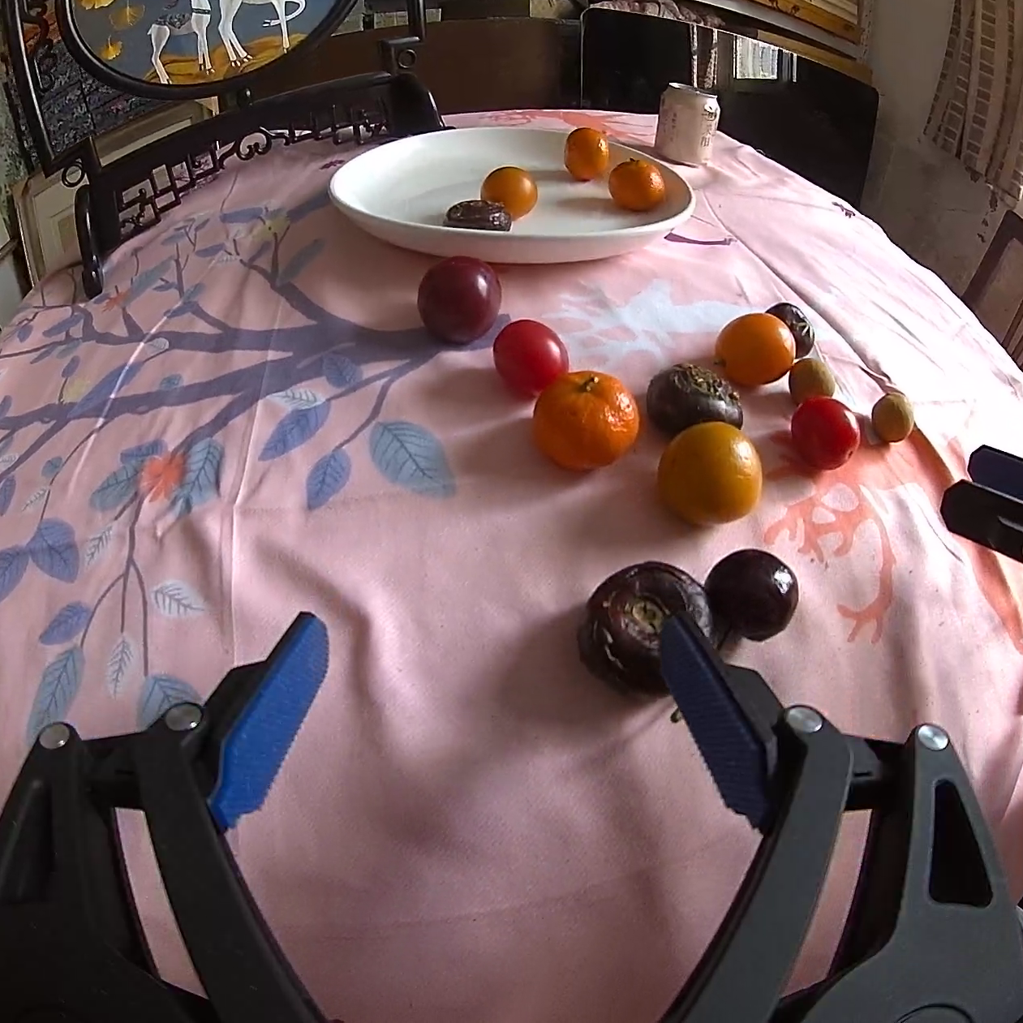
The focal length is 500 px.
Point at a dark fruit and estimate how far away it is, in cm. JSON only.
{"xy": [629, 607], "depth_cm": 13.4}
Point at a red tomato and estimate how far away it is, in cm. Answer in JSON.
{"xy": [530, 354], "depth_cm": 19.3}
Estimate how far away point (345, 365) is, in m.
0.220
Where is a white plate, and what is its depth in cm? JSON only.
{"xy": [399, 190], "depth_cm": 33.5}
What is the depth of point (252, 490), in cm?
17.9
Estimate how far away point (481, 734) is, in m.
0.129
